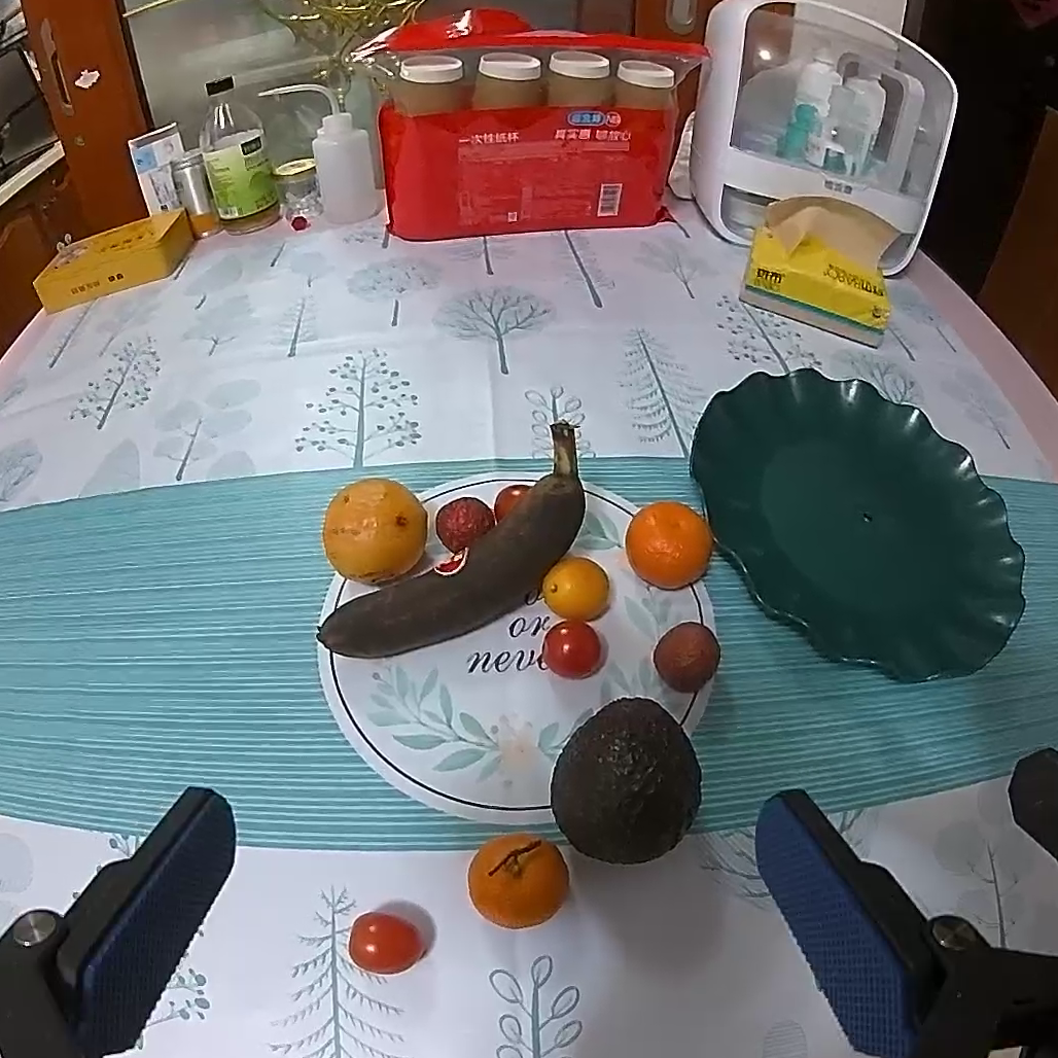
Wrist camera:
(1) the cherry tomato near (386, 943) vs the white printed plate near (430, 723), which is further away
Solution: The white printed plate
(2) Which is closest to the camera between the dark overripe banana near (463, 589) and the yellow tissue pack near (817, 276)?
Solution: The dark overripe banana
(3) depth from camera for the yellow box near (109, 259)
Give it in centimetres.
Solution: About 51.5cm
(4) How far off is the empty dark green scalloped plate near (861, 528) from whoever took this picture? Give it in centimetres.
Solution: About 33.8cm
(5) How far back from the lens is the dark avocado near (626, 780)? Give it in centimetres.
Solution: About 22.2cm
